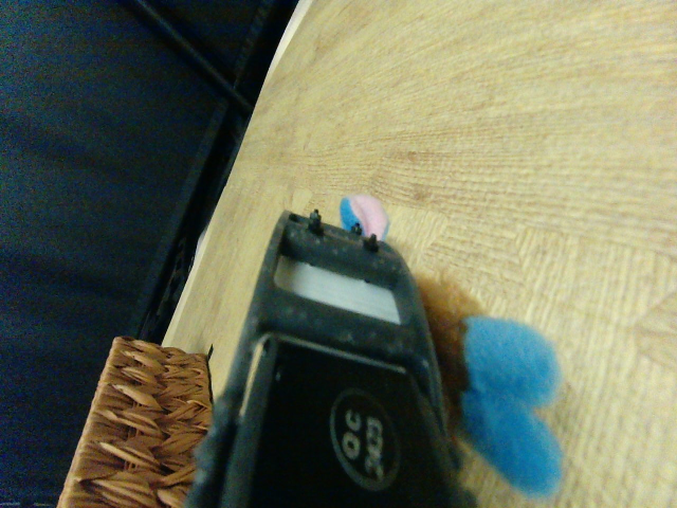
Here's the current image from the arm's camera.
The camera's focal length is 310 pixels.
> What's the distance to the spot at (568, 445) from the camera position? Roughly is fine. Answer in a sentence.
The photo places the spot at (568, 445) at a depth of 0.07 meters.
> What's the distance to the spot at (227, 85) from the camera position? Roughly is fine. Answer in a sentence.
The photo places the spot at (227, 85) at a depth of 0.72 meters.
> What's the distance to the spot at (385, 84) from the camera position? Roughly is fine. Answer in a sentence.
The photo places the spot at (385, 84) at a depth of 0.21 meters.
